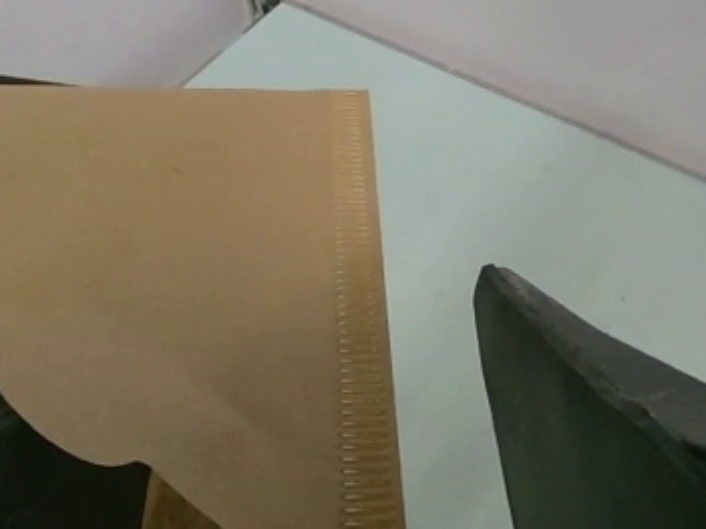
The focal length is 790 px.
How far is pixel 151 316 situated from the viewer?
109mm

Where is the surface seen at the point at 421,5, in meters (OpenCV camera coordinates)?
(0.066, -0.250, 0.742)

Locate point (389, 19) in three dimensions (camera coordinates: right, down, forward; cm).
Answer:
(3.7, -25.3, 79.4)

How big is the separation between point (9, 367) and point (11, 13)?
2.336 ft

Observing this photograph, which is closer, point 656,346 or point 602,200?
point 656,346

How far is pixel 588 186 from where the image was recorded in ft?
2.208

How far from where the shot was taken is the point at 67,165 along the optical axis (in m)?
0.116

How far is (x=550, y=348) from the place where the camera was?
0.104 meters

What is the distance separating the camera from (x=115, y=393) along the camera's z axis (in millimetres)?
101

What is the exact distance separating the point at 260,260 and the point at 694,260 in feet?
1.865

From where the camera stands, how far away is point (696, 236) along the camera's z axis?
0.630 metres

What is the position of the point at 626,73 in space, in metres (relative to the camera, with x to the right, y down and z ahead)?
(0.222, -0.156, 0.635)

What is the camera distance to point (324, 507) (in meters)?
0.105

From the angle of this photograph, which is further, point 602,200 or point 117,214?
point 602,200

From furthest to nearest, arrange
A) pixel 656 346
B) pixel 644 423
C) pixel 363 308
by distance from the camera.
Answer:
pixel 656 346
pixel 363 308
pixel 644 423

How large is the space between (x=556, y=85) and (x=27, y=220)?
65.3 centimetres

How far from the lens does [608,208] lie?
658mm

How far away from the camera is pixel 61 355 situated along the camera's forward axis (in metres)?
0.100

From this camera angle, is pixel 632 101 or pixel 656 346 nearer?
pixel 656 346

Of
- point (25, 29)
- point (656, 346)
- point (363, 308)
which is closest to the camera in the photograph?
point (363, 308)

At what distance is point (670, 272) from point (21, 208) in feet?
1.923

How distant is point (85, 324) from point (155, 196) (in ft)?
0.078

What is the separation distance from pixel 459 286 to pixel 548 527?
53.6 centimetres
